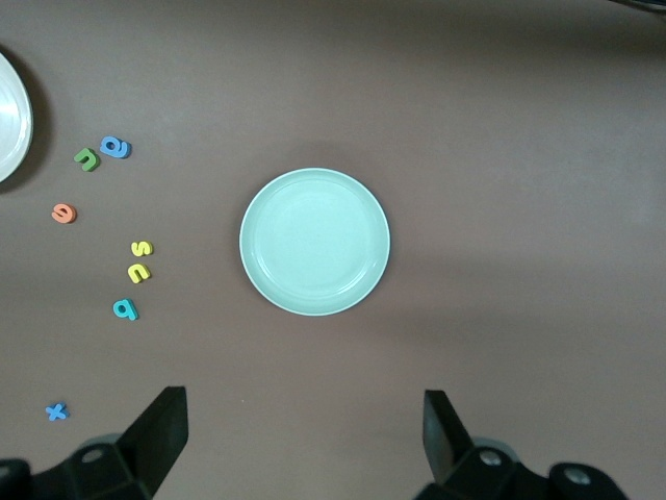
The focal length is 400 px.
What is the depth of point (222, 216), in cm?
55.0
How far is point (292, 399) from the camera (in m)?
0.601
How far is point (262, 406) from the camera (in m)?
0.601
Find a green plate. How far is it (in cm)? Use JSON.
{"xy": [314, 243], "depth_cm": 55.5}
